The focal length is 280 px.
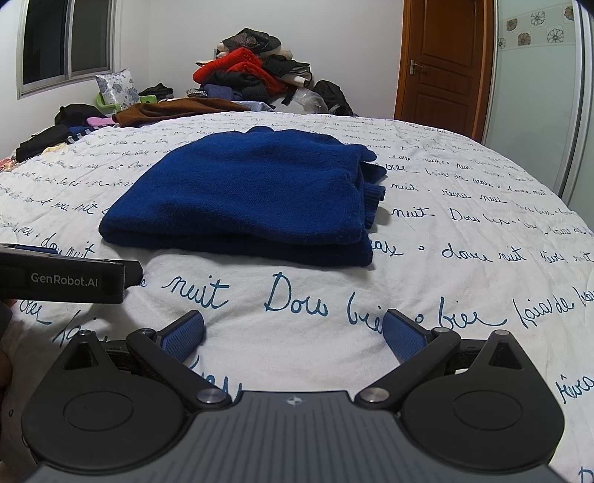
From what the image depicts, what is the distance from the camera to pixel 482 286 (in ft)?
0.498

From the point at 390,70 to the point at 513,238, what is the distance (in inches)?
95.78

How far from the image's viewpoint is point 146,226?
17.1 cm

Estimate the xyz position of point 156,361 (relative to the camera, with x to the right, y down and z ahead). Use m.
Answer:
(-0.040, 0.032, 0.068)

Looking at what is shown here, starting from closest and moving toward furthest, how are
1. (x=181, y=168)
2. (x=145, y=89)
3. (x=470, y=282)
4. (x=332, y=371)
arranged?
(x=332, y=371) → (x=470, y=282) → (x=181, y=168) → (x=145, y=89)

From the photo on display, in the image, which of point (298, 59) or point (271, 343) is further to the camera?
point (298, 59)

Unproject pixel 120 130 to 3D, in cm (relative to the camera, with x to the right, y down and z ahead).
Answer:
(-47.4, -32.7, 59.4)

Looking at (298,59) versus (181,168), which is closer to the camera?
(181,168)

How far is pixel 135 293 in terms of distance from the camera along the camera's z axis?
0.148 metres

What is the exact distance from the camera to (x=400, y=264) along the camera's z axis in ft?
0.564

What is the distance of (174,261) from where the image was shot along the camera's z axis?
171mm

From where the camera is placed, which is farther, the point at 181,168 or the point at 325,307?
the point at 181,168

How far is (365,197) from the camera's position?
214 millimetres

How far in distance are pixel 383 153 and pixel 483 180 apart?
167 millimetres

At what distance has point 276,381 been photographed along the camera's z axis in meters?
0.106

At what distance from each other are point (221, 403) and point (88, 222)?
24.6 cm

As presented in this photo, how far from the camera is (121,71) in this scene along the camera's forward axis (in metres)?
1.733

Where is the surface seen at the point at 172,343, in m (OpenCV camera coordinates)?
(-0.047, 0.035, 0.094)

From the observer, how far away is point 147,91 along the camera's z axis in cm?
211.1

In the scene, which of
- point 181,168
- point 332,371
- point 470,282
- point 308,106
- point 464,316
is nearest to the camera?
point 332,371

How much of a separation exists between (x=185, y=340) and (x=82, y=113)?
4.440 ft

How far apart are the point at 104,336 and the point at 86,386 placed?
8.5cm

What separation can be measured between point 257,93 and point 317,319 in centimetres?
189.4
